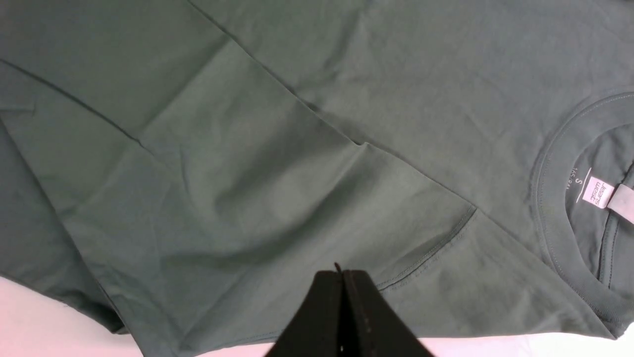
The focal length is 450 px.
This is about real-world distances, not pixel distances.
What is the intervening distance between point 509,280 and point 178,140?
25.2cm

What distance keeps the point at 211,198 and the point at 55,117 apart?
0.124 metres

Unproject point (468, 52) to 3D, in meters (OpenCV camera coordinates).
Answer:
(0.106, -0.101, 0.337)

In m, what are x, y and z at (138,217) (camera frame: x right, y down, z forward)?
(-0.129, 0.021, 0.310)

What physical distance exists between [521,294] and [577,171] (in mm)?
100

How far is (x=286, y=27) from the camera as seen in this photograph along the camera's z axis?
0.339 metres

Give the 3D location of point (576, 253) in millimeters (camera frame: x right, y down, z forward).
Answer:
(178, 48, 322)

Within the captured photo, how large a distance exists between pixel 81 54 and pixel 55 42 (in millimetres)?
22

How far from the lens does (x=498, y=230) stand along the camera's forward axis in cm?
31.9

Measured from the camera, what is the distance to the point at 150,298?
29.7cm

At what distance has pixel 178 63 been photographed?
33.8 centimetres

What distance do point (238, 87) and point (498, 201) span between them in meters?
0.207

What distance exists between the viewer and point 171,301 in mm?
298

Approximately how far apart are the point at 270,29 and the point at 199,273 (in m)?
0.187

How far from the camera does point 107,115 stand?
0.321m

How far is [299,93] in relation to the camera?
33.3 cm

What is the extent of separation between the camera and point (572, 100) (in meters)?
0.335

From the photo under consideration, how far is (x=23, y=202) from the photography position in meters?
0.313
